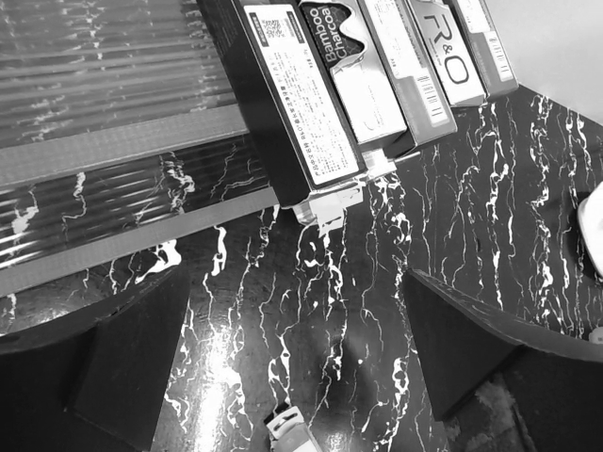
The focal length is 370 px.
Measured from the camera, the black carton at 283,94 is 0.23 m away.
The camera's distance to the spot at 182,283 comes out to 0.14 m.
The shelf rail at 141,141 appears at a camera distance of 0.37 m.
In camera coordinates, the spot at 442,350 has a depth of 0.11 m.
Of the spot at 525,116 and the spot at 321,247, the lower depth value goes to the spot at 321,247.
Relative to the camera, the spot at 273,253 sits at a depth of 0.42 m.
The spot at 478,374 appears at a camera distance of 0.09 m.
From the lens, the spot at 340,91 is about 0.24 m away.
